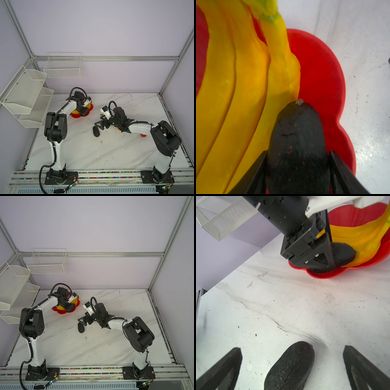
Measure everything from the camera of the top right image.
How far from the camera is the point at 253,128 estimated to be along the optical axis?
11.5 cm

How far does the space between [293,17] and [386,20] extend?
0.12 meters

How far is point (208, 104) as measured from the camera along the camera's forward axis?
0.12 meters

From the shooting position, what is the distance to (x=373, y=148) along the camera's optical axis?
0.446 feet

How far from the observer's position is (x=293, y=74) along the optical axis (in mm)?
99

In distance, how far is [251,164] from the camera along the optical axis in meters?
0.11

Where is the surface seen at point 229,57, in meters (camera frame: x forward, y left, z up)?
(0.097, 0.054, 0.032)

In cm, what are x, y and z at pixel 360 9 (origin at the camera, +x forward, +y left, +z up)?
(12.9, -8.4, 10.2)

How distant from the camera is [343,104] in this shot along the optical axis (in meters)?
0.09

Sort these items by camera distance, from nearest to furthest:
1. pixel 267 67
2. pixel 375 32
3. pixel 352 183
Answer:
pixel 352 183 → pixel 267 67 → pixel 375 32

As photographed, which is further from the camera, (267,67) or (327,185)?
(267,67)

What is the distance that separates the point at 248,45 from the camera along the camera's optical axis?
0.09 m

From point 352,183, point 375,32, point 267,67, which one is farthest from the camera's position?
point 375,32

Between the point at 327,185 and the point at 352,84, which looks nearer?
the point at 327,185

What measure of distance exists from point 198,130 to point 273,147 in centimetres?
9.1

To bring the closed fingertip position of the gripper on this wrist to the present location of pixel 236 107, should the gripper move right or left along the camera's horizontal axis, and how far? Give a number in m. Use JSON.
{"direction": "left", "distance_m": 0.063}

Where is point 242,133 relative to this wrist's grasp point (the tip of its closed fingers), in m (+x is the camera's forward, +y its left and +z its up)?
(0.023, 0.058, 0.014)

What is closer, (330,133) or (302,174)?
(302,174)

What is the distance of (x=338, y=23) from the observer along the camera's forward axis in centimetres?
13.4

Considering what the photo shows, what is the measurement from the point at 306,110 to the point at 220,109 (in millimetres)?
92

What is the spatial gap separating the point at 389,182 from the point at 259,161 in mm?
169

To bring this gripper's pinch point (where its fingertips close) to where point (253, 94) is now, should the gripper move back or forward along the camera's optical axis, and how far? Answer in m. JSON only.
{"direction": "forward", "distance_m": 0.017}

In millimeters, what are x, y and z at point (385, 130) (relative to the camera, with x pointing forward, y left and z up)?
(132, -119, -41)

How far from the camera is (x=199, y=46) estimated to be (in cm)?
13.0

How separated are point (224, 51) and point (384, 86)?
0.18 m

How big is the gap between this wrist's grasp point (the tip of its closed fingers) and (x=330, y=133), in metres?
0.04

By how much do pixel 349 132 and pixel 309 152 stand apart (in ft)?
0.31
